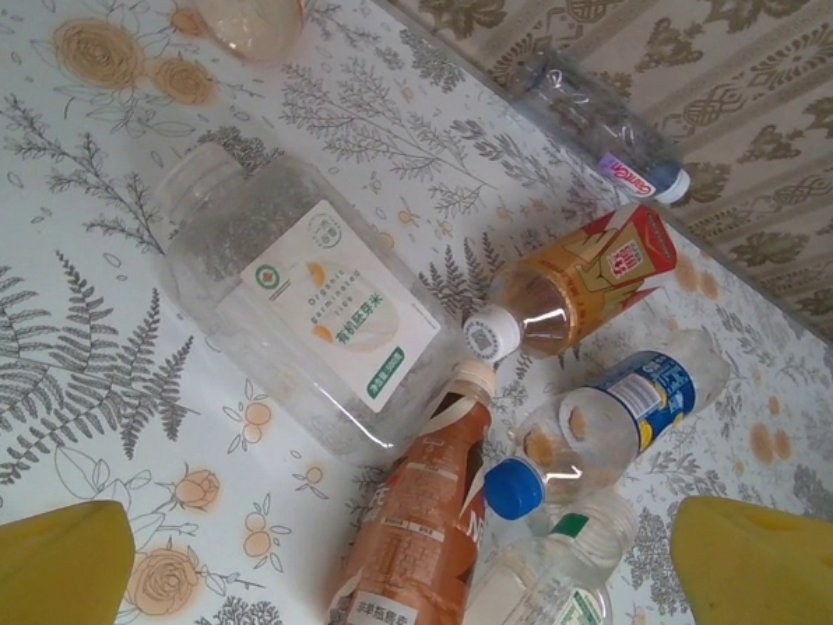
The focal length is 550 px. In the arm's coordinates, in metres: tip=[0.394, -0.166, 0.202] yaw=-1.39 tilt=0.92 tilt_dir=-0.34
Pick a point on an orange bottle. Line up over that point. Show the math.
Orange bottle: at (400, 603)
Going straight down, the gripper lands at: (173, 511)
Error right in the picture ≈ 0.081 m
Error up in the picture ≈ -0.037 m
Picture right, in the arm's axes = (cos(yaw), sin(yaw)) = (cos(-1.39), sin(-1.39)) = (0.180, -0.984)
Picture up, in the arm's axes = (-sin(yaw), cos(yaw)) = (0.984, 0.180)
Move = error right * picture right + error up * picture up = 0.081 * (0.180, -0.984) + (-0.037) * (0.984, 0.180) = (-0.022, -0.086) m
Target = tip + move = (0.394, -0.166) + (-0.022, -0.086) = (0.372, -0.252) m
Length of the move = sqrt((-0.022)^2 + (-0.086)^2) = 0.089 m
Lined up before moving (within 0.02 m)? 0.089 >= 0.02, so no
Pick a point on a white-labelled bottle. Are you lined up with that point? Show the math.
White-labelled bottle: at (540, 603)
Going straight down, the gripper lands at: (173, 511)
Error right in the picture ≈ 0.167 m
Error up in the picture ≈ -0.047 m
Picture right, in the arm's axes = (cos(yaw), sin(yaw)) = (cos(-1.39), sin(-1.39)) = (0.180, -0.984)
Picture up, in the arm's axes = (-sin(yaw), cos(yaw)) = (0.984, 0.180)
Move = error right * picture right + error up * picture up = 0.167 * (0.180, -0.984) + (-0.047) * (0.984, 0.180) = (-0.016, -0.173) m
Target = tip + move = (0.394, -0.166) + (-0.016, -0.173) = (0.378, -0.339) m
Length of the move = sqrt((-0.016)^2 + (-0.173)^2) = 0.174 m
Lined up (within 0.02 m)? 0.174 >= 0.02, so no
